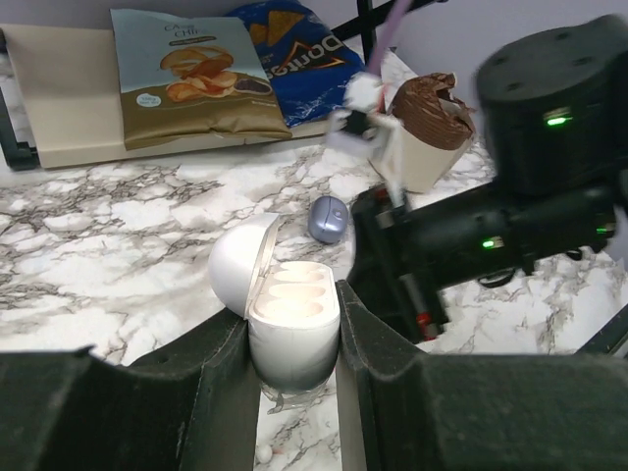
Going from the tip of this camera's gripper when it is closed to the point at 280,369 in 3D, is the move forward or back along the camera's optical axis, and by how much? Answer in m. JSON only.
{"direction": "back", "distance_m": 0.057}

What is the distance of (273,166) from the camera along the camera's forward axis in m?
0.513

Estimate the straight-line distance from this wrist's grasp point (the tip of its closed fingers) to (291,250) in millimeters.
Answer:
286

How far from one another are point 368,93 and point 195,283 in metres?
0.245

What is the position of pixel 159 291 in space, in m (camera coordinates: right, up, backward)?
(-0.146, -0.048, -0.355)

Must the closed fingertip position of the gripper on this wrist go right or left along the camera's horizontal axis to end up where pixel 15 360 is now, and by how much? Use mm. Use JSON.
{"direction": "left", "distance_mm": 22}

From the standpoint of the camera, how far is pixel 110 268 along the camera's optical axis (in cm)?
35.5

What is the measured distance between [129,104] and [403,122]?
1.112 feet

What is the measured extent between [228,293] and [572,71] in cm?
16.9

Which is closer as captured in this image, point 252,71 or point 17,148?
point 17,148

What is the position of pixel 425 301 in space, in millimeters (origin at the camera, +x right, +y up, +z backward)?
(66, -38, -234)

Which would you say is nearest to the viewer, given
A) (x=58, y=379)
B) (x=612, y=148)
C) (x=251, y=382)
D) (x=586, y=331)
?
(x=58, y=379)

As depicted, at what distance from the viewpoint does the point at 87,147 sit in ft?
1.311

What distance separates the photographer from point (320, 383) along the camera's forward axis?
0.325 ft

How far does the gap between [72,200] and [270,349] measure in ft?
1.256

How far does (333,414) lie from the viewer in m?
0.336

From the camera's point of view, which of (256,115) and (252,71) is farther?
(252,71)

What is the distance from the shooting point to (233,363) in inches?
3.10

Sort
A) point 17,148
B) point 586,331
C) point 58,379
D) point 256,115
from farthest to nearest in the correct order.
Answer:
point 586,331
point 256,115
point 17,148
point 58,379

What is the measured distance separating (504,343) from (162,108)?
48.9 centimetres

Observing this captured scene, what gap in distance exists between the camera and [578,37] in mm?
170

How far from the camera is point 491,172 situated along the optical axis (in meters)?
0.683

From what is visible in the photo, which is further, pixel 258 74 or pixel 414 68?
pixel 414 68

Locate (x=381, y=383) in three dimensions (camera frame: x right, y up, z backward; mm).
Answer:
(7, -16, -44)

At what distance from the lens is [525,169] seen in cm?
18.7

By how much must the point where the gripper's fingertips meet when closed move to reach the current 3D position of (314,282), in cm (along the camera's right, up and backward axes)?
(0.6, 0.6, 3.2)

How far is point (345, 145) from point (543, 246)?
12.9 centimetres
